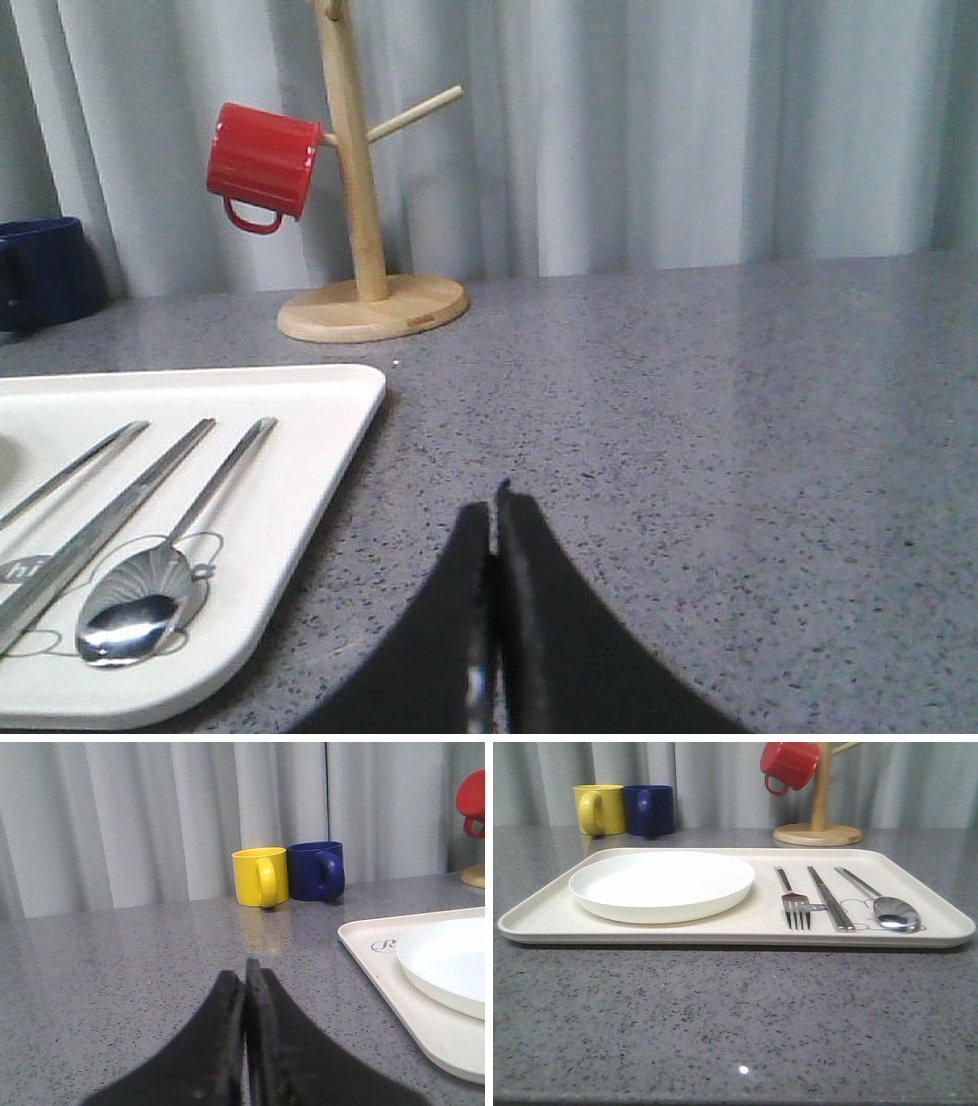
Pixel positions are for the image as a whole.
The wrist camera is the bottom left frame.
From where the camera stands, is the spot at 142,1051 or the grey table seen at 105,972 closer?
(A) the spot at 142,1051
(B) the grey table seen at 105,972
A

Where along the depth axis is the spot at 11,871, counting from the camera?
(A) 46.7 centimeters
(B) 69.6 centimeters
B

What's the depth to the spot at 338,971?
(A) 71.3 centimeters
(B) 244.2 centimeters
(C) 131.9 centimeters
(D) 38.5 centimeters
D

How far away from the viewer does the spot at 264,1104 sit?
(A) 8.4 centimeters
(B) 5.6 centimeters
A

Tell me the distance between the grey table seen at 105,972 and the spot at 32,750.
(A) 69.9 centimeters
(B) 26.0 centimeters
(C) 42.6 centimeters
C

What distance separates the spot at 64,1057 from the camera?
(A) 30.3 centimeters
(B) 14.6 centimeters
A

